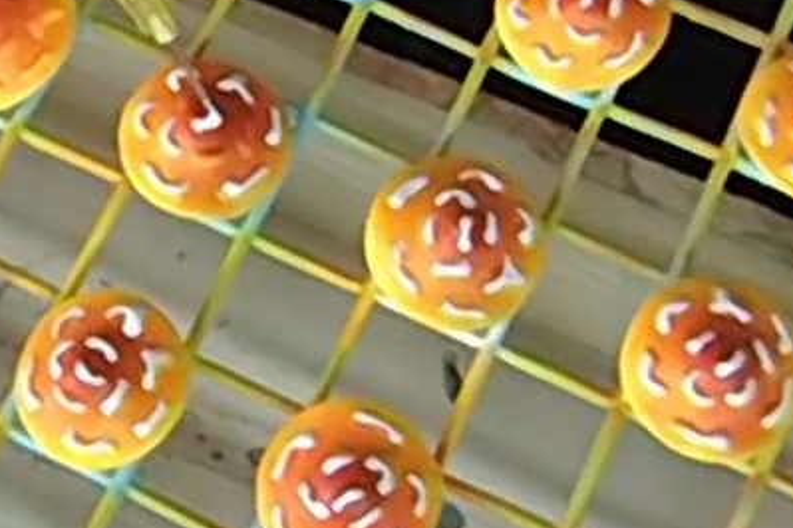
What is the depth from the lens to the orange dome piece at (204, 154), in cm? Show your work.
Edges: (116, 140), (292, 141)
True span across the view ≈ 2.1 cm
Span in the image = √((292 - 116)² + (141 - 140)²) = 176 px
Focal length ≈ 1440 px
Depth = focal length · true span / span in the image = 1440 · 2.1 / 176 = 17.2 cm
